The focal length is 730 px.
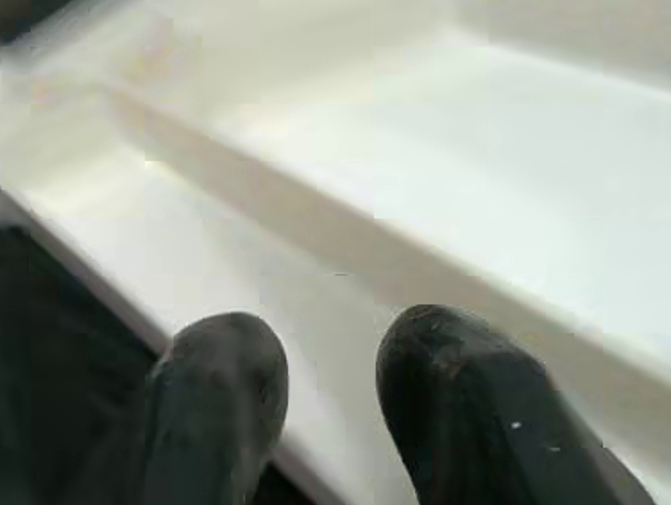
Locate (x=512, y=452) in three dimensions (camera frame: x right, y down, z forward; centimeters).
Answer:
(1.6, 1.8, 6.4)

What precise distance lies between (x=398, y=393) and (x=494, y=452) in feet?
0.085

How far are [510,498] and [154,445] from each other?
0.103 ft

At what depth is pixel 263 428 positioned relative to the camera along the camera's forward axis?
84 mm

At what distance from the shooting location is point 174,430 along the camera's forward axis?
6.4cm

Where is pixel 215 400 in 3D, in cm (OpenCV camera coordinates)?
(-1.2, 1.5, 7.1)

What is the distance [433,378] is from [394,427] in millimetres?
19

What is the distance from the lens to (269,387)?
3.53 inches

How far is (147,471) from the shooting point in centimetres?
6.0

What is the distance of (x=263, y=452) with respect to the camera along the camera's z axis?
0.084m

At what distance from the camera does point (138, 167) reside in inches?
9.31

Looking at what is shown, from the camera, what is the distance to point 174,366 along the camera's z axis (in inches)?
3.02

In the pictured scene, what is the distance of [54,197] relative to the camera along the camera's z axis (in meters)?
0.230

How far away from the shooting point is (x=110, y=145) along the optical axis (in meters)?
0.239

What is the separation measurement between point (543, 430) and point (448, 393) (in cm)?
1.2

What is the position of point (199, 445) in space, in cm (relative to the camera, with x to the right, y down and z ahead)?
(-1.2, 1.7, 6.3)
